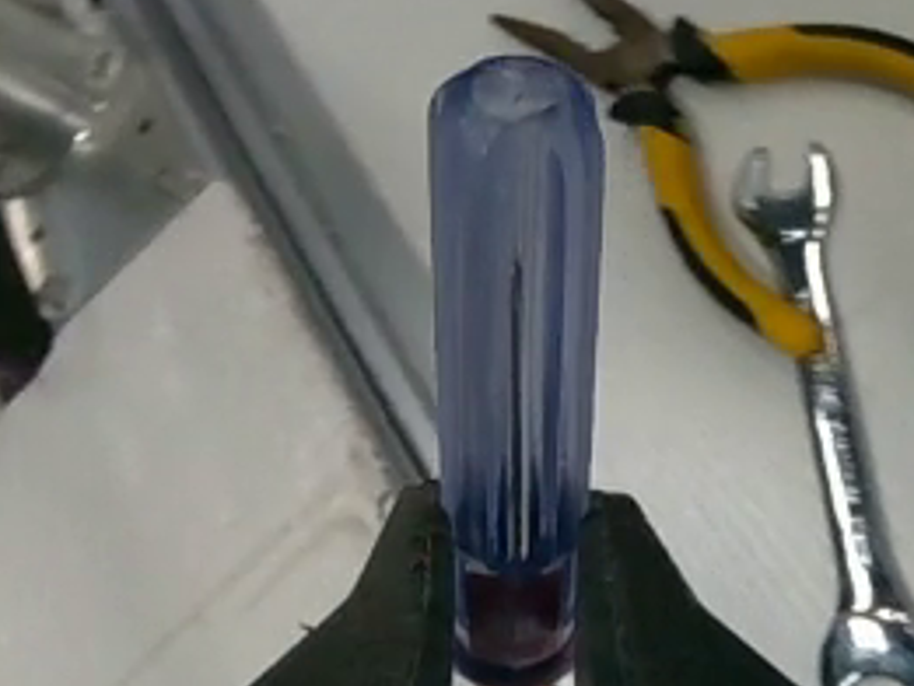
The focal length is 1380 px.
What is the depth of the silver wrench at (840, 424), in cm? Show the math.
Physical size: about 12.6 cm
Opposite edges: (797, 190), (887, 679)
Size in the image = sqrt((887 - 797)^2 + (679 - 190)^2) = 497 px
Distance from the camera = focal length * physical size / size in the image = 1380 * 12.6 / 497 = 35.0 cm
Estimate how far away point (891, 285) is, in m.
0.35
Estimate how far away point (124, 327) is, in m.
0.48
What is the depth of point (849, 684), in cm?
32.5
